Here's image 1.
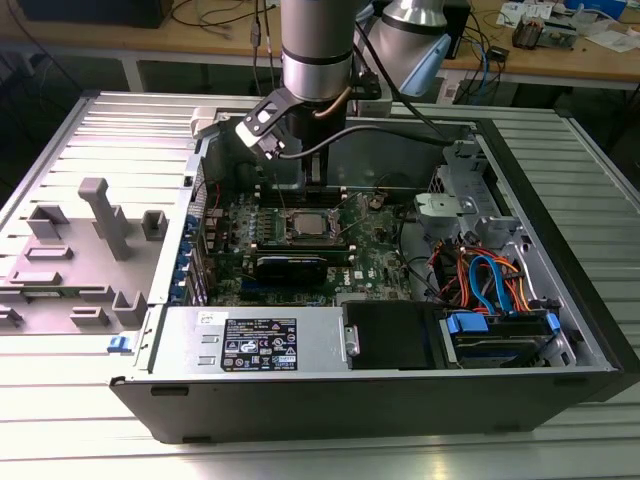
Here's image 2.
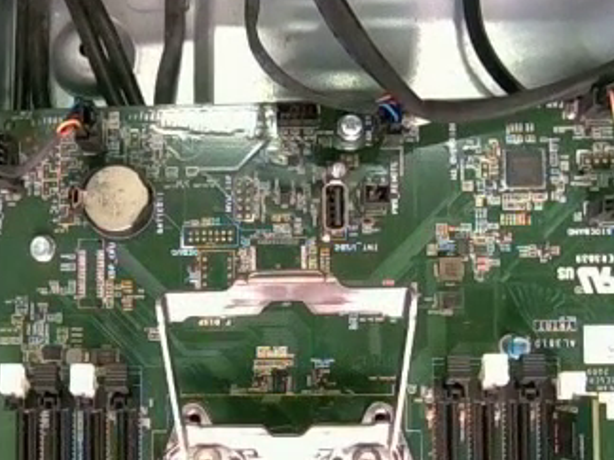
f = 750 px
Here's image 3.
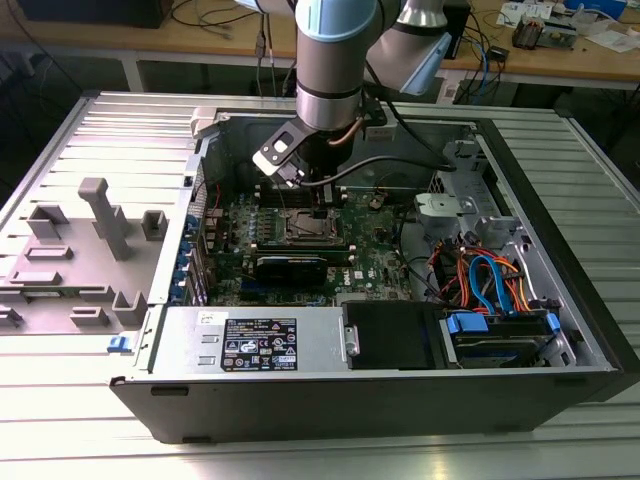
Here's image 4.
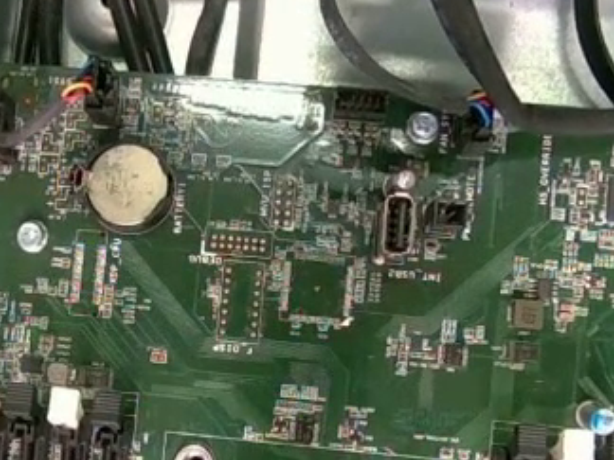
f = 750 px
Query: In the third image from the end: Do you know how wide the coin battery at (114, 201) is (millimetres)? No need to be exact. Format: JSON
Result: {"value_mm": 23}
